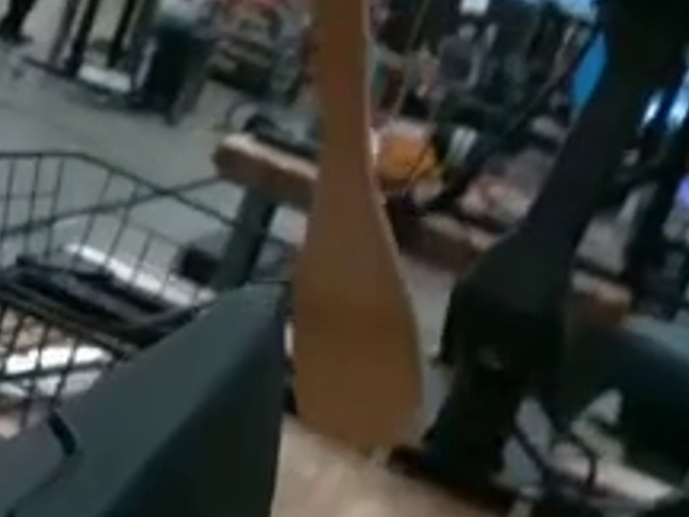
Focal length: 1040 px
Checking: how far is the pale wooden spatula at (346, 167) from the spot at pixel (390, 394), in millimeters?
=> 90 millimeters
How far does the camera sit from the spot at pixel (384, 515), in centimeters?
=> 71.7 centimeters
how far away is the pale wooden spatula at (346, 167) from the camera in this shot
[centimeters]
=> 38.6 centimeters
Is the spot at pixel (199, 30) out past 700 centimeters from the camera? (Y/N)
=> N
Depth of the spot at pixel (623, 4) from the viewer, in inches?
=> 29.8 inches
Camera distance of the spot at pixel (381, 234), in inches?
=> 15.4 inches
